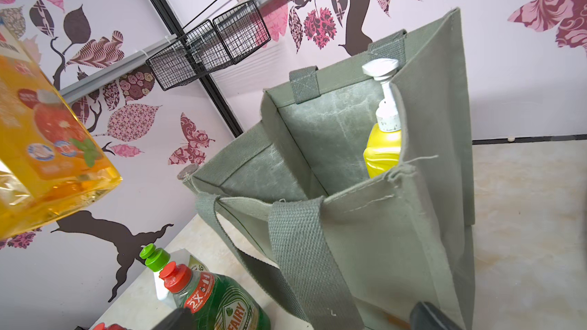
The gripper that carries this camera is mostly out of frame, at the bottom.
Estimate the gripper-frame move that brings the fingertips to the yellow pump bottle near (x=381, y=154). In centimetres, please. Reply in plain English.
Estimate: 8.4 centimeters right, 0.5 centimeters up and 18.0 centimeters forward.

